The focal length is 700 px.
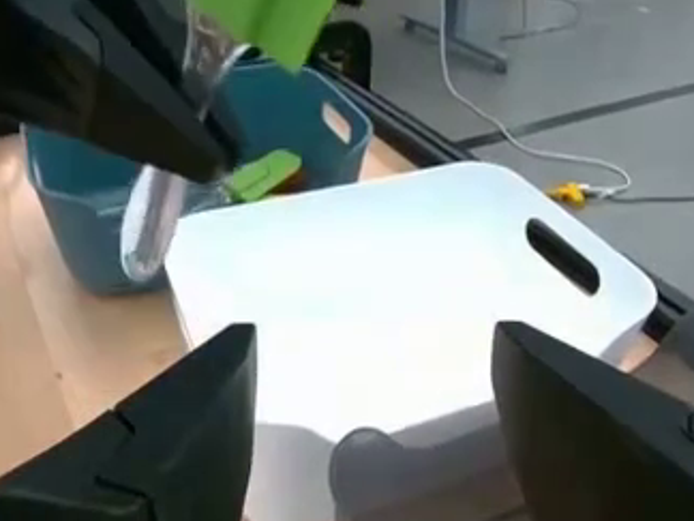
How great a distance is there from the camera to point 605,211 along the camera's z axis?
6.921 ft

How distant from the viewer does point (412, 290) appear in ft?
1.366

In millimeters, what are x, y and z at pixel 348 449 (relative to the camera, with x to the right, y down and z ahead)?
(0, 62, 234)

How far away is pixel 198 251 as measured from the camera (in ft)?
1.041

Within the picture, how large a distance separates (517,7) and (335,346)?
3.501 metres

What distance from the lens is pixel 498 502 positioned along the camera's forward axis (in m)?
0.300

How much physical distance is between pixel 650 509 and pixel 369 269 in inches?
12.91

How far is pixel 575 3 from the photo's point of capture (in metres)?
3.656

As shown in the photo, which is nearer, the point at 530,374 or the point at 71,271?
the point at 530,374

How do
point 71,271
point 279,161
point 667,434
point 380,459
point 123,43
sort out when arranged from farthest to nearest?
point 279,161, point 71,271, point 380,459, point 123,43, point 667,434

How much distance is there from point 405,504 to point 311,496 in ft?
0.119

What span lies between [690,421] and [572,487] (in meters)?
0.016

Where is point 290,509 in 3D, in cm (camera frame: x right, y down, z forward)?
(-2.3, 9.7, 27.4)

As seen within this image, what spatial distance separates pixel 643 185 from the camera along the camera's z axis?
2211 mm

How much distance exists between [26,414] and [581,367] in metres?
0.315

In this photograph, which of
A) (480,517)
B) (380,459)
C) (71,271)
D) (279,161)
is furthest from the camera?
(279,161)

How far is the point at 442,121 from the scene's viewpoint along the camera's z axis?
2.488m

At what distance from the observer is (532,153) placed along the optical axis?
92.65 inches

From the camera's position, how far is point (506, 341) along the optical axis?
0.339ft

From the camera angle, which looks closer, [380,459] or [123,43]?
[123,43]

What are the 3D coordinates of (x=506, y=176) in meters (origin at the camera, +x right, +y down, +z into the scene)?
(0.086, -0.046, 0.378)

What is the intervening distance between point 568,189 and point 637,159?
1.213 feet

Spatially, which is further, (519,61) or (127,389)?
(519,61)
